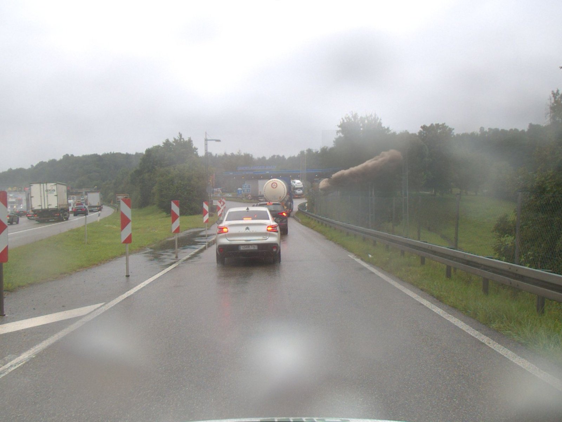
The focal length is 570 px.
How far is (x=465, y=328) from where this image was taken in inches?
283

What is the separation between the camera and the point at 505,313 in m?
7.97

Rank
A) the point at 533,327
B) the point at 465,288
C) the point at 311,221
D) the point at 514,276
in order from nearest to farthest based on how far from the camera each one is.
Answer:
the point at 533,327
the point at 514,276
the point at 465,288
the point at 311,221

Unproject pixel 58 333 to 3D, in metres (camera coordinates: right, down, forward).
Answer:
(-2.81, 1.48, 7.16)

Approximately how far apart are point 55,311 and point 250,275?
6516mm

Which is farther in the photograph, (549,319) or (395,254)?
(395,254)

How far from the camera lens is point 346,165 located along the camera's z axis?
34023mm

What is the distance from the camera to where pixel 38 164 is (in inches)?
328

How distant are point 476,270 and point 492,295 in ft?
1.45

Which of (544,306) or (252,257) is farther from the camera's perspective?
(252,257)

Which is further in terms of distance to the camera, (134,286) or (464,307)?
(134,286)

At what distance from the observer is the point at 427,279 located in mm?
11369

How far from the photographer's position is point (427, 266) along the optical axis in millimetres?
12900

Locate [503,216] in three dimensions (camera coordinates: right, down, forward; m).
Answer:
(4.59, 0.11, 11.73)

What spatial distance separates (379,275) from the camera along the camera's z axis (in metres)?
12.7

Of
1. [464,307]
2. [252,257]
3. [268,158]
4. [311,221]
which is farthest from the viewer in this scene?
[268,158]

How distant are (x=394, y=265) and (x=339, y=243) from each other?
884 cm

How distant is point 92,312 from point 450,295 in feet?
19.2

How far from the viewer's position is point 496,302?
8.52 meters

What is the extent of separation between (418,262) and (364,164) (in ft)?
67.9

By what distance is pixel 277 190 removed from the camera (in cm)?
4979

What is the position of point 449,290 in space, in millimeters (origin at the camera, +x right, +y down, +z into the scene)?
(2973, 1334, 10077)

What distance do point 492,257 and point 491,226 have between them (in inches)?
56.9
